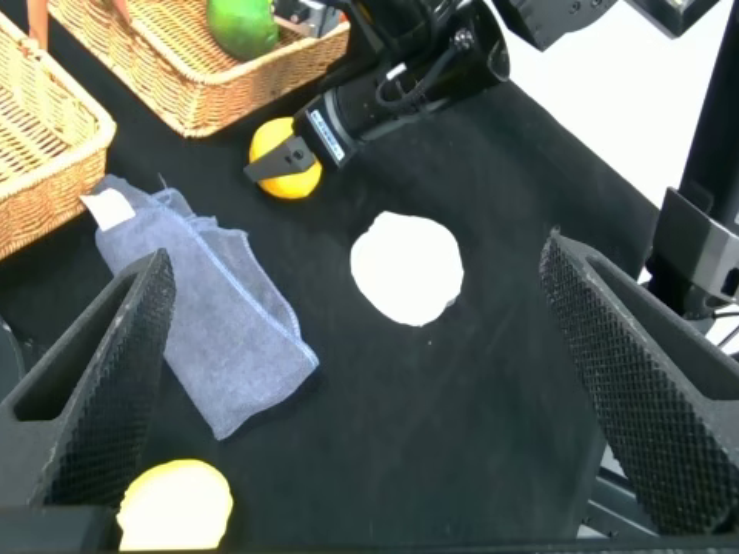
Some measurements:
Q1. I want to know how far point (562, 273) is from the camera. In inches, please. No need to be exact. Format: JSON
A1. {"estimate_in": 5}

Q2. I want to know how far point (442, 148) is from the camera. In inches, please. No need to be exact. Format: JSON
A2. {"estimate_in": 24}

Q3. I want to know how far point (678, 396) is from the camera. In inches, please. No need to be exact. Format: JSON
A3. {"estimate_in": 3}

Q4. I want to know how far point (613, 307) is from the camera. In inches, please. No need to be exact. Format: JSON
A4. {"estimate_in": 4}

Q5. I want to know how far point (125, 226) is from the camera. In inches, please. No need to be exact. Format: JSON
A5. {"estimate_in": 13}

